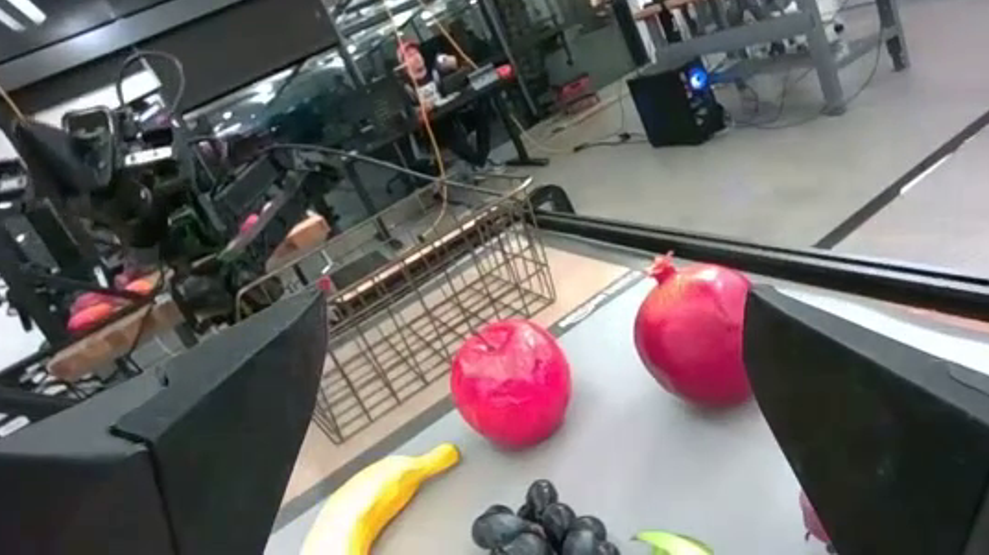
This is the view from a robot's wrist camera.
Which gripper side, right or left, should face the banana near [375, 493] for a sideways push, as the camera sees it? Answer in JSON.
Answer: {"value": "left"}
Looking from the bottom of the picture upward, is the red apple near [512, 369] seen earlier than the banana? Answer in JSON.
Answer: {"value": "no"}
